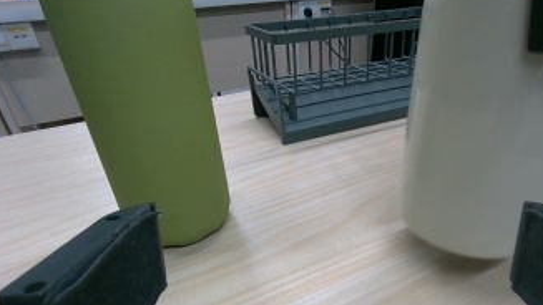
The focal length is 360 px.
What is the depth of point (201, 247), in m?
0.231
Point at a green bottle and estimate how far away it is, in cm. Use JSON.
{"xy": [123, 30], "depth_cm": 16.3}
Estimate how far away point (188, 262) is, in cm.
21.9
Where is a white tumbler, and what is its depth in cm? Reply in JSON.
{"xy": [505, 105], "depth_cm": 13.6}
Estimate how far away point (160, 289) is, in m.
0.092
